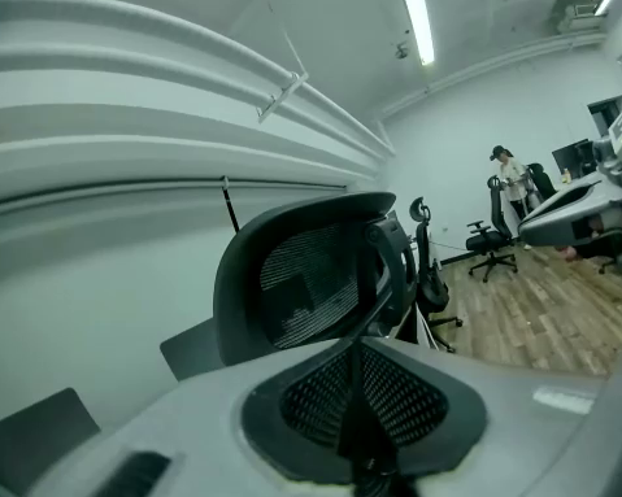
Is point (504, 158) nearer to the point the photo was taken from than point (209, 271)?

No.

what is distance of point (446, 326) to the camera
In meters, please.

1.41 m.

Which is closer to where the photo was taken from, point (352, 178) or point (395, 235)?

Point (395, 235).

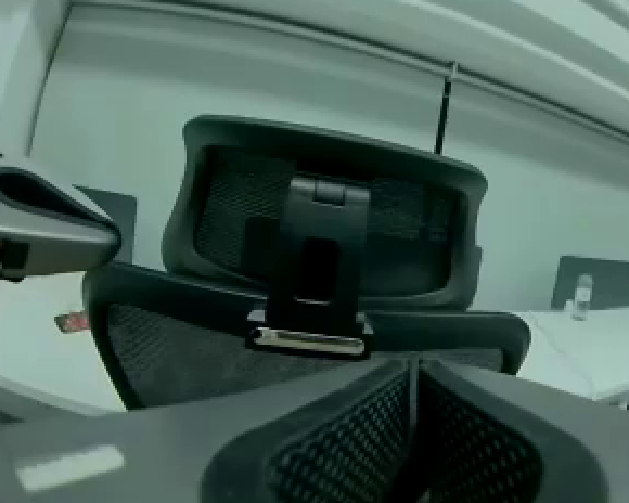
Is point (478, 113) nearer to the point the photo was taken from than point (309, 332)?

No.

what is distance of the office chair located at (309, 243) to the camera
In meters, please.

0.24 m.

